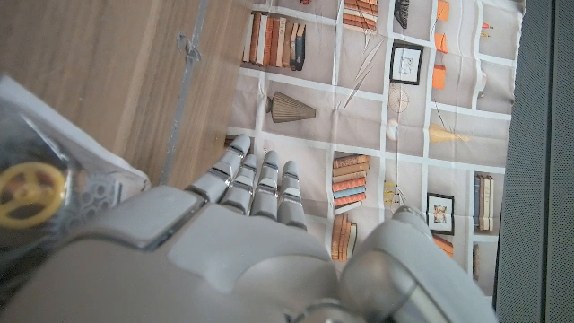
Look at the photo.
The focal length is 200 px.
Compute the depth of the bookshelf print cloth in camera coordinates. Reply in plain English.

The bookshelf print cloth is at a depth of 606 millimetres.

